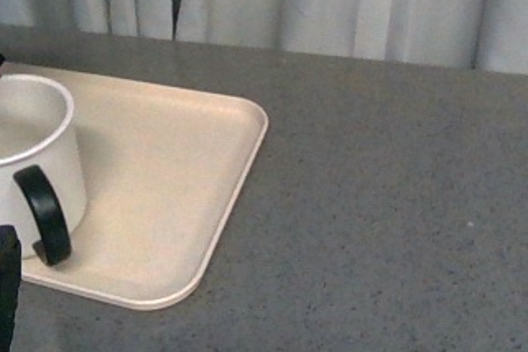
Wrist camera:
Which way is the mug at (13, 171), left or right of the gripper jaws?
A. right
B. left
B. left

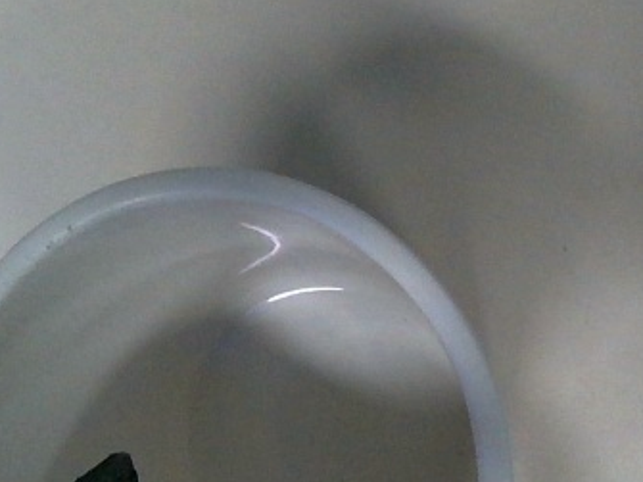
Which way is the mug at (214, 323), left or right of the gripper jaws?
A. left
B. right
A. left

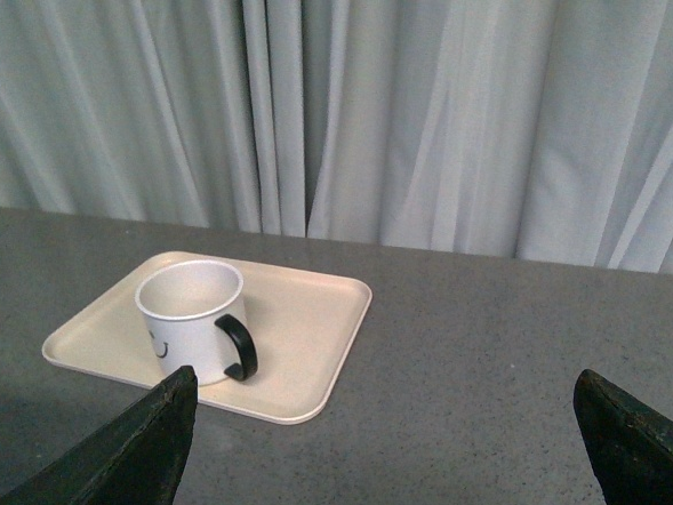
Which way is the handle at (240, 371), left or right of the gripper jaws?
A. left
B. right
A. left

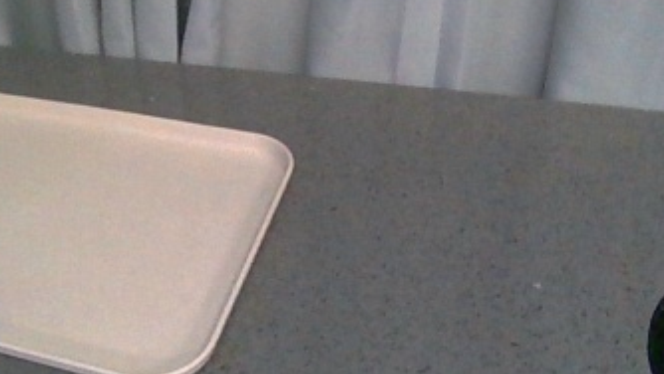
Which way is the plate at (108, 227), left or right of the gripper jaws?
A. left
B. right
A. left

